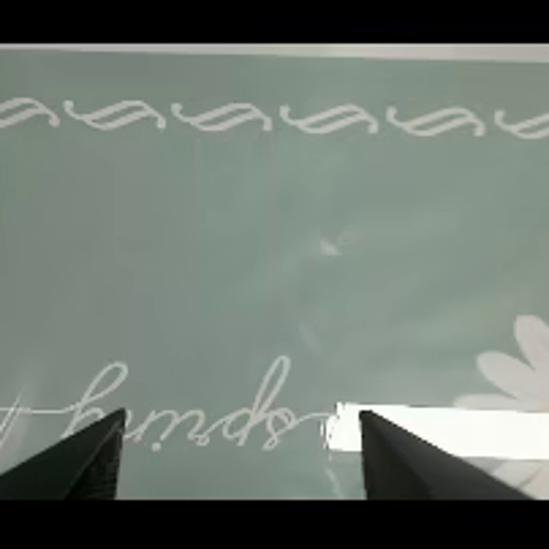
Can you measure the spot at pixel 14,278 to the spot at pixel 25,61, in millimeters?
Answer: roughly 80 mm
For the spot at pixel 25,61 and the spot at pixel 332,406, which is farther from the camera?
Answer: the spot at pixel 332,406
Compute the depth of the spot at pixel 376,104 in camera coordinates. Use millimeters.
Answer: roughly 222 mm
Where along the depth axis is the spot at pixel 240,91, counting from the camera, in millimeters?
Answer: roughly 218 mm
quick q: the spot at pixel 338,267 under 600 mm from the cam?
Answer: yes
